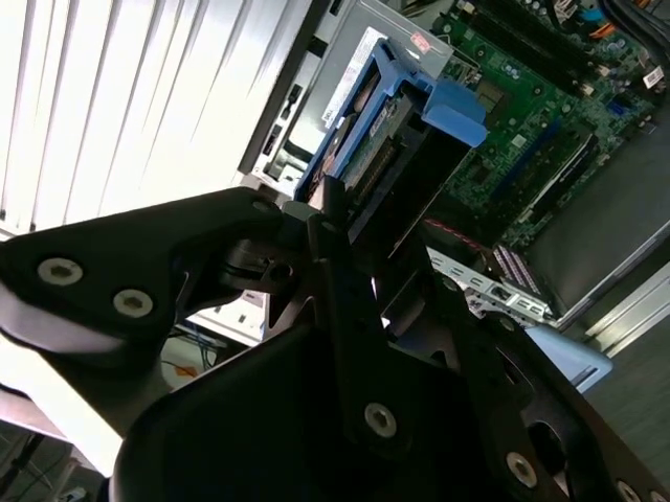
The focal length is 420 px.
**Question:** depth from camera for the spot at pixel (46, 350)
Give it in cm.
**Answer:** About 6.6 centimeters

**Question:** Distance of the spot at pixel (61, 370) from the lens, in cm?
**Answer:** About 6.5 centimeters

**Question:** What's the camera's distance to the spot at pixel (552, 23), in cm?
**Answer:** About 39.1 centimeters

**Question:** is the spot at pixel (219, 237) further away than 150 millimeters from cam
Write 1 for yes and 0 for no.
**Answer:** 0

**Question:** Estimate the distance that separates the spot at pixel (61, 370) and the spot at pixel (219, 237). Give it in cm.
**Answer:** About 4.0 centimeters

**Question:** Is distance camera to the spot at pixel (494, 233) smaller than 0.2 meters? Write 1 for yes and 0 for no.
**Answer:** 0

